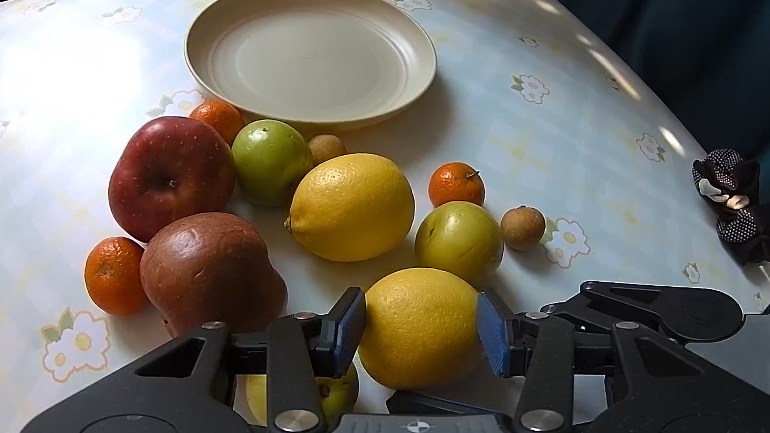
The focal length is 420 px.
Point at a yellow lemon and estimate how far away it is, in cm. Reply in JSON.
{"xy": [419, 338], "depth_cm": 14.3}
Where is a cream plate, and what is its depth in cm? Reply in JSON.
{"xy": [294, 52], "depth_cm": 31.2}
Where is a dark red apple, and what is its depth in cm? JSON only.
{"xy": [174, 170], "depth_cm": 16.6}
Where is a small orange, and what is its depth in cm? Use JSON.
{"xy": [112, 275], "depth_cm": 14.8}
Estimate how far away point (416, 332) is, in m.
0.143
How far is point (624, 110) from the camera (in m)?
0.421
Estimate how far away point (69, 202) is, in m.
0.185
